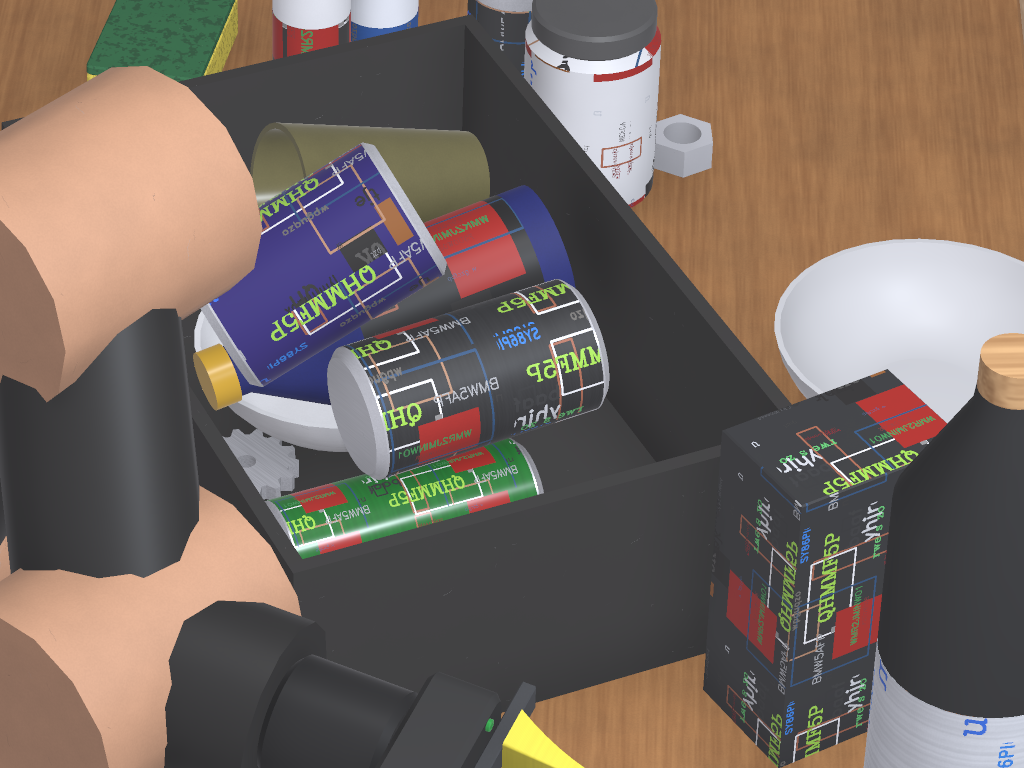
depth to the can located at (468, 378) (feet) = 7
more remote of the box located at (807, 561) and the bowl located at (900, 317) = bowl
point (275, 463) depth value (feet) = 7
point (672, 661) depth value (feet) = 7
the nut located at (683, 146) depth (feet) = 8
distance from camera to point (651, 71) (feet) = 8
